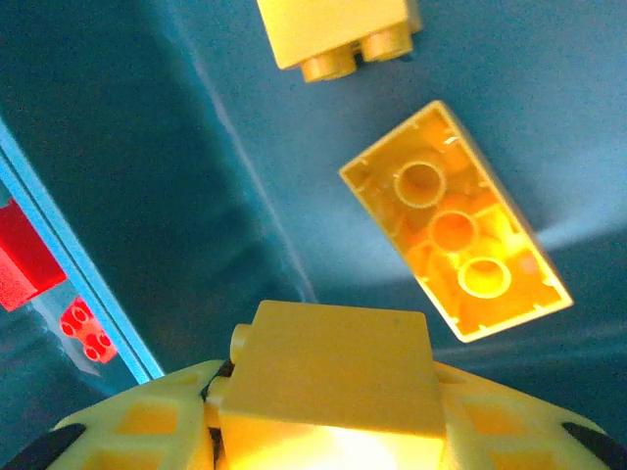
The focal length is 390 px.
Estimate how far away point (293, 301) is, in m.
0.152
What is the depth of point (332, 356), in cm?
7.1
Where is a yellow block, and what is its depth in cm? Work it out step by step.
Position in the image: (429, 188)
Edges: (389, 133), (525, 321)
Span in pixels = √((525 - 389)² + (321 - 133)²) = 232 px
True span ≈ 6.4 cm
Depth = focal length × true span / span in pixels = 390 × 6.4 / 232 = 10.8 cm
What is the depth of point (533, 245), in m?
0.097
